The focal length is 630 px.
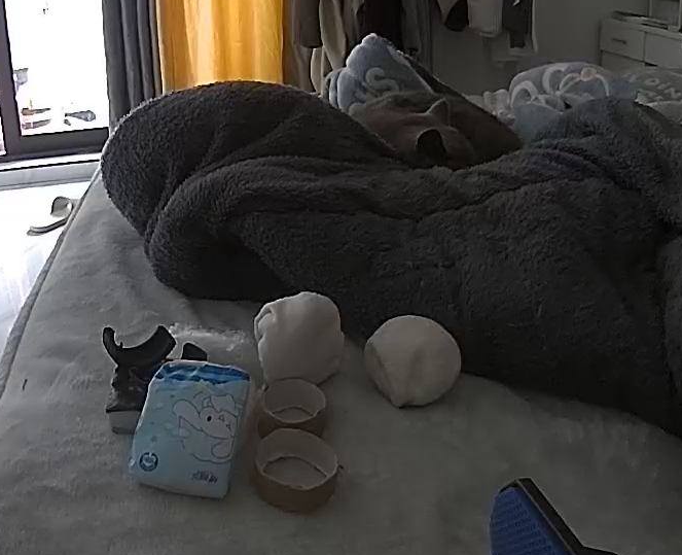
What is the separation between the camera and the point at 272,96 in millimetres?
601

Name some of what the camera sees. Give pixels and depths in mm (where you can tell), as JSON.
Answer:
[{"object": "dark fleece blanket", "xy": [596, 272], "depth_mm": 469}, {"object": "blue tissue pack", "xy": [189, 428], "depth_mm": 330}, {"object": "small dark box", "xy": [138, 380]}]

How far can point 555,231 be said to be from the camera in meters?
0.49

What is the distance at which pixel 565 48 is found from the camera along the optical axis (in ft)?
7.81

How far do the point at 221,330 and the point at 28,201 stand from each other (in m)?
1.86

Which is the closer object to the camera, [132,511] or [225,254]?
[132,511]

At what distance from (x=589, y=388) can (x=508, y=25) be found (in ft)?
6.28

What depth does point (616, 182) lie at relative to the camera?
21.17 inches

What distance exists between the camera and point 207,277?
0.54m

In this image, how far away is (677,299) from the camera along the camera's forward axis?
0.41 metres

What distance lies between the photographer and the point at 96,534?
291 mm

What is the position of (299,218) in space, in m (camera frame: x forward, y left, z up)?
(0.500, 0.032, 0.046)

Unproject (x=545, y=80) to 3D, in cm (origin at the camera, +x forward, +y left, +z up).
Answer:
(108.7, -38.5, 35.8)

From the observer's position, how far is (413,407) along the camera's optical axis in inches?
17.00

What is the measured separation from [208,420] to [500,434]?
0.20 metres

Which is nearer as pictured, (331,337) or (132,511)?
(132,511)

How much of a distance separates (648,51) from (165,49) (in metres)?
1.77

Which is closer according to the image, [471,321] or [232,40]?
[471,321]
